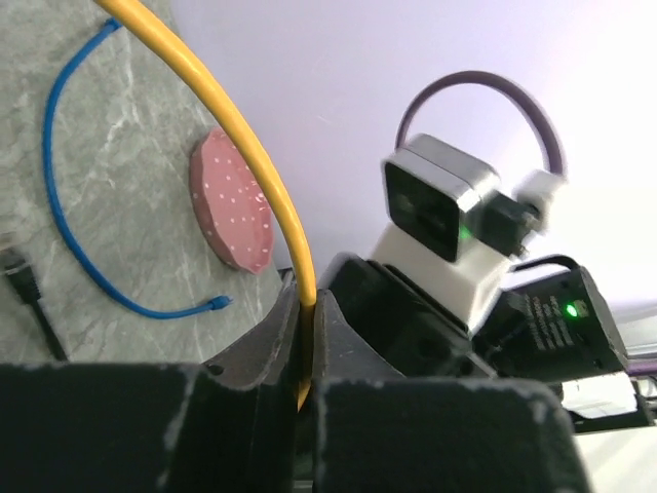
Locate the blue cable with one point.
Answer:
(58, 207)

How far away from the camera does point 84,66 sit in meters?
0.336

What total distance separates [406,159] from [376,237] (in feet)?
1.730

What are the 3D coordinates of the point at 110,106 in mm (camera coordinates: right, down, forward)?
(-194, -128, 356)

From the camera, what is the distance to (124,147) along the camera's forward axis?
0.363m

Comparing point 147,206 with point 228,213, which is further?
point 228,213

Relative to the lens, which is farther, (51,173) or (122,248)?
(122,248)

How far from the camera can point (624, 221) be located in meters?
0.608

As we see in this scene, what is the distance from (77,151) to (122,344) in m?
0.154

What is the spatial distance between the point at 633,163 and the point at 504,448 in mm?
697

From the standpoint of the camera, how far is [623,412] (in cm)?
39.0

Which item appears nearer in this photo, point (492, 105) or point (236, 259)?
point (236, 259)

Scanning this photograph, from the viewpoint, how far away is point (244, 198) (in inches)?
22.94

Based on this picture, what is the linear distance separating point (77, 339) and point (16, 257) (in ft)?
0.220

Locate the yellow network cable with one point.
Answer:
[231,134]

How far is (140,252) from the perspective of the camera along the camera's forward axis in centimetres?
35.5

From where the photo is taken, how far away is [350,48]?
1.783ft

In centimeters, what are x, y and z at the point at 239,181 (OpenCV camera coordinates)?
(-12.5, -9.7, 57.4)

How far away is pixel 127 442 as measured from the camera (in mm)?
30
